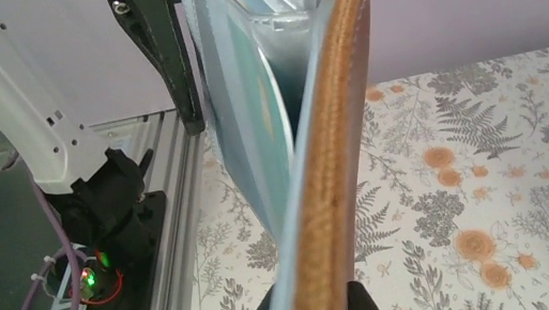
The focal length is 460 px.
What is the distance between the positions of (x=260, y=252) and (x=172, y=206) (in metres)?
0.16

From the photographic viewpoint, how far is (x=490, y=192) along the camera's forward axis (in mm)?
532

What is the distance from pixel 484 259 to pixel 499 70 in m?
0.37

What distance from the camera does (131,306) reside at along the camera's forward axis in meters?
0.52

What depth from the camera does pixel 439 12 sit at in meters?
0.72

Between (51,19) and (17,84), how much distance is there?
13.51 inches

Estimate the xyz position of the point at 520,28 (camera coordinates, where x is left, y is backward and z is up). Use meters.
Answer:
(-0.422, -0.745, 0.217)

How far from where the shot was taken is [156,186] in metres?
0.68

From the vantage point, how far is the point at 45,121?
0.43 meters

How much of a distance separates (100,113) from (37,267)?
1.003 feet

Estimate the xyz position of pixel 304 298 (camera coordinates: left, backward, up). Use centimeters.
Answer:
(-0.4, -6.7, -2.1)

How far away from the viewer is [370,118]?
0.69 meters

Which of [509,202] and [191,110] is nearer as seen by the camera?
[191,110]

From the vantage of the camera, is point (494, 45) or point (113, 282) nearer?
point (113, 282)

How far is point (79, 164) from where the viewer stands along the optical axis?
1.506 ft

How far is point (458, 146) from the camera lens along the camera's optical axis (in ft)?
1.98

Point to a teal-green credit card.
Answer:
[249, 118]

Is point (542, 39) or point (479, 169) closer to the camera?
point (479, 169)
